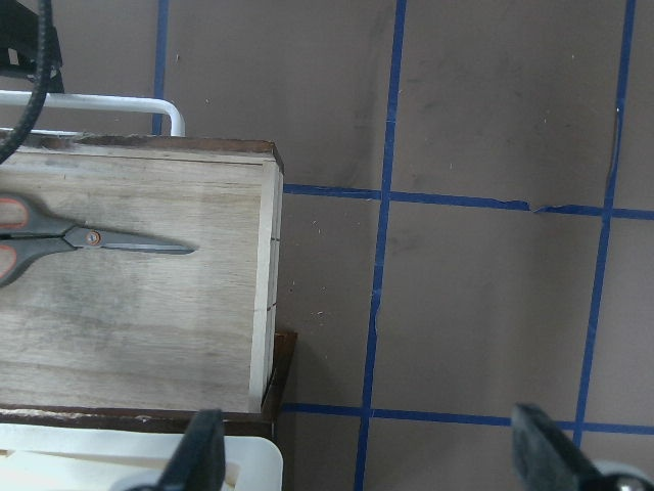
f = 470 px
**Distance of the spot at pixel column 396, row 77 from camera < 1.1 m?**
yes

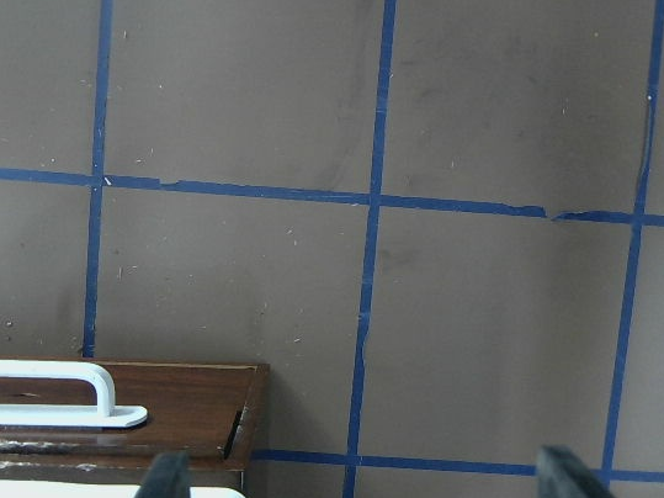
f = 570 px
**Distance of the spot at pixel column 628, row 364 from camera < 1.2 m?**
yes

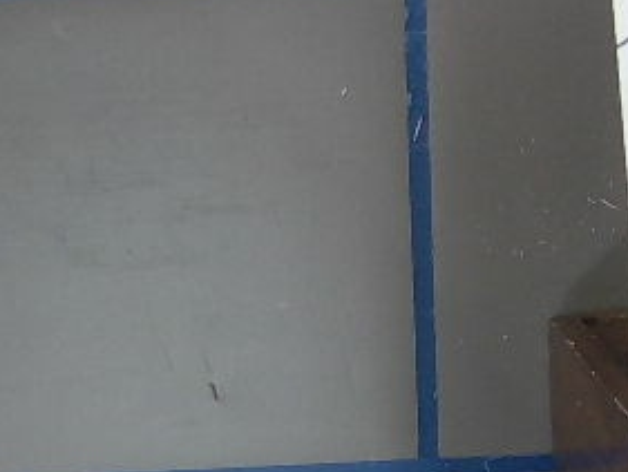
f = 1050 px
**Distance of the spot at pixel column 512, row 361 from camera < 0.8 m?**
yes

